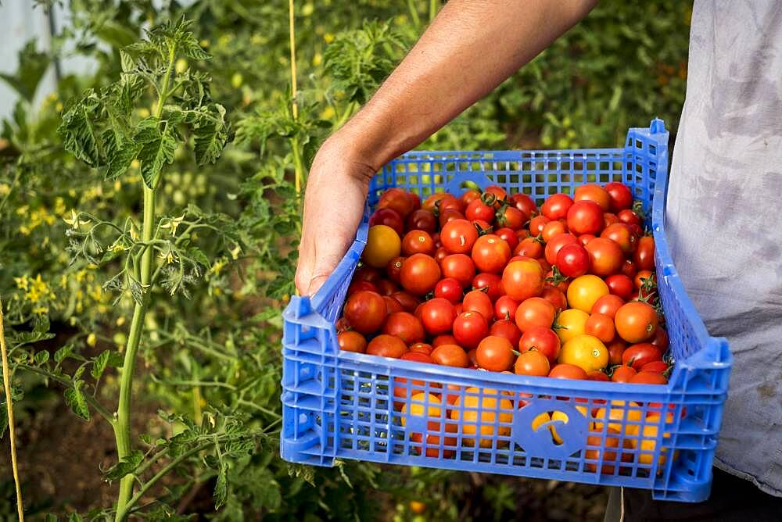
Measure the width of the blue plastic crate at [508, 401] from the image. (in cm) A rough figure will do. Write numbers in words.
Thirty centimetres
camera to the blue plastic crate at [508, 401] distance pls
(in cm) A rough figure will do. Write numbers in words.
Ninety-one centimetres
